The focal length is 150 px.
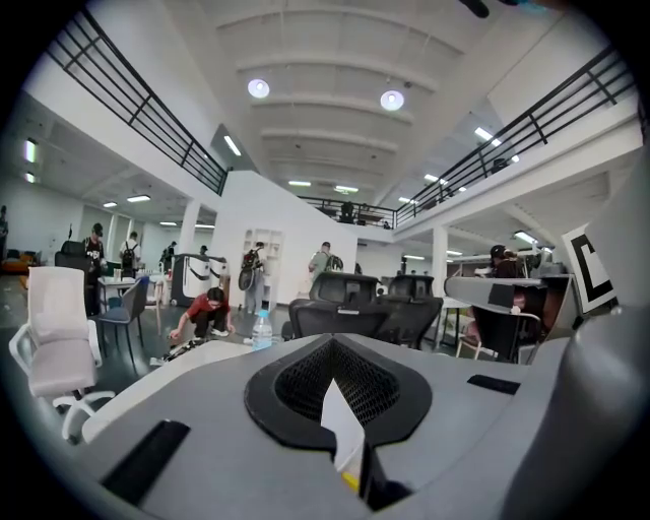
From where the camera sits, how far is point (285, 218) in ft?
11.801

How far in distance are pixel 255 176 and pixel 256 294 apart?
3.094 metres

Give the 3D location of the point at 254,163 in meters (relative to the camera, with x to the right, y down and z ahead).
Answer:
(-2.616, -3.402, 4.589)

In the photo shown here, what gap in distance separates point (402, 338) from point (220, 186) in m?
5.106

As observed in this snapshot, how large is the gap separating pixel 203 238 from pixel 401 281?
17.417 feet

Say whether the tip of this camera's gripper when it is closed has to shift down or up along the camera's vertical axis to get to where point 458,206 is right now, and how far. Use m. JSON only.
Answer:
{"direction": "up", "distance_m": 1.154}

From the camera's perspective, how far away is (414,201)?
14.444 feet

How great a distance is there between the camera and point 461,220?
102.31 inches

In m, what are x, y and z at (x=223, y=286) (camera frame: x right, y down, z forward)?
(-2.313, 0.616, 2.985)

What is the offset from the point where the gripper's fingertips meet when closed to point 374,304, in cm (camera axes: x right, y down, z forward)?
(21.7, 16.9, 61.3)

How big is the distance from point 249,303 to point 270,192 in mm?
2733

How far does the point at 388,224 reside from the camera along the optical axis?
540.6 cm

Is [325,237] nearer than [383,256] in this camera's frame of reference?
Yes

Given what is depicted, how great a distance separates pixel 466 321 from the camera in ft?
7.279

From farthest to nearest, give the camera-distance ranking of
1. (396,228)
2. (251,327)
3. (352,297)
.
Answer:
(396,228), (251,327), (352,297)

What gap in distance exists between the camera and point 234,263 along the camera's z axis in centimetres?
327.9

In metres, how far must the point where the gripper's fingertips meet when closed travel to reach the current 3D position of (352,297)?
0.550

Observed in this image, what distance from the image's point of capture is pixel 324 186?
265.95 inches

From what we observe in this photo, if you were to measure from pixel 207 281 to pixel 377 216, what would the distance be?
5.468 m

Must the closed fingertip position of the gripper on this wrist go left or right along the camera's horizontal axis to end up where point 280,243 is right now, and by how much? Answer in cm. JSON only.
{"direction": "left", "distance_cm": 113.2}

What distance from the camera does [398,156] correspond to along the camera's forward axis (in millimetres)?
4734

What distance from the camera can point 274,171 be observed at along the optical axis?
6.102m

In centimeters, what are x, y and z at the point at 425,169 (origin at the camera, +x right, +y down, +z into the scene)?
(338.3, -316.9, 441.2)

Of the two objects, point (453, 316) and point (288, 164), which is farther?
point (288, 164)

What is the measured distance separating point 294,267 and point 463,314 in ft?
12.175

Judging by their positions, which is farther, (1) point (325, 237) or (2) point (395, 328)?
(1) point (325, 237)

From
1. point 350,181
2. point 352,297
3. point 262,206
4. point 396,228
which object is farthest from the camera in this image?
point 350,181
